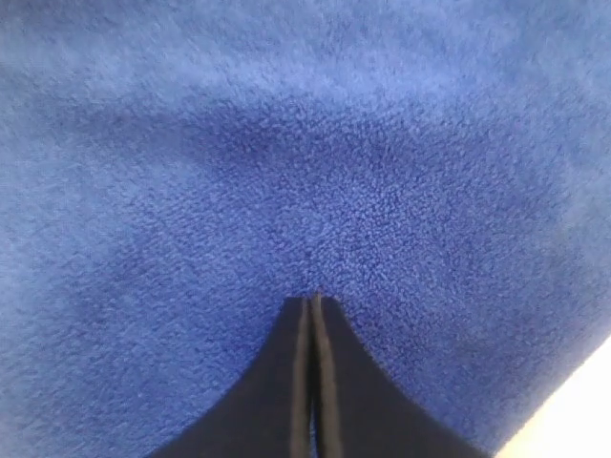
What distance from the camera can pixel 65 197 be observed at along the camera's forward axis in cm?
11.3

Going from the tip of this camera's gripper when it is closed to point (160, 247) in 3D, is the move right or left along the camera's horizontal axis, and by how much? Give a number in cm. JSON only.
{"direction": "left", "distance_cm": 3.7}

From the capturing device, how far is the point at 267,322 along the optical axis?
0.118 meters

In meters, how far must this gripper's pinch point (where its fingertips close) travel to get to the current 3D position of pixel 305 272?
0.015

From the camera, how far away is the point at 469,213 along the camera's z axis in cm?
13.5

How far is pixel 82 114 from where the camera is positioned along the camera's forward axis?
11.5cm

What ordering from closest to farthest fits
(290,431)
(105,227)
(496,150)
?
(290,431), (105,227), (496,150)

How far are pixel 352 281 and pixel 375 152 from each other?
3.6 cm

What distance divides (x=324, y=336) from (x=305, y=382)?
0.012 m

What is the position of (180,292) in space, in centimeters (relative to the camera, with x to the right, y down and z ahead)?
(-3.0, 2.1, 11.6)

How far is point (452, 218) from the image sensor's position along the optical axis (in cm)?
13.3

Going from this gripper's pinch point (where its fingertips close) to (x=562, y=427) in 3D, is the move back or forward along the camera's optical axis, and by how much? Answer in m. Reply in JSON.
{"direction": "forward", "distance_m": 0.037}

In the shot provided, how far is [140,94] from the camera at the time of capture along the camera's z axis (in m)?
0.117

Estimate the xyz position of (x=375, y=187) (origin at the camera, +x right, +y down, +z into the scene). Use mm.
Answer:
(20, -6, 129)

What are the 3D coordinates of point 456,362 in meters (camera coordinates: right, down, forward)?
(0.042, 0.042, 0.129)

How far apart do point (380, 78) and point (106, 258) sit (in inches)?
3.41

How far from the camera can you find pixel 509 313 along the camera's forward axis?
134 millimetres

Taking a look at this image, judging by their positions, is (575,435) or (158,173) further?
(575,435)

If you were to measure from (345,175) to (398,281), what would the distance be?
0.105ft

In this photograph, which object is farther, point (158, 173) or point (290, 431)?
point (158, 173)

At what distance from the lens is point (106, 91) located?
11.6cm

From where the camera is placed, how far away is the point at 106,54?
0.383 feet

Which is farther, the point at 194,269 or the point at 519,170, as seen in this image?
the point at 519,170

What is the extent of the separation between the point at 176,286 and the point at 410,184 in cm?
6.8

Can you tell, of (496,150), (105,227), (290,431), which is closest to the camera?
(290,431)

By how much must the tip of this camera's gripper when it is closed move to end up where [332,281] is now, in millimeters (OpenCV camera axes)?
(6, -13, 3)

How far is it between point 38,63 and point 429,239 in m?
0.108
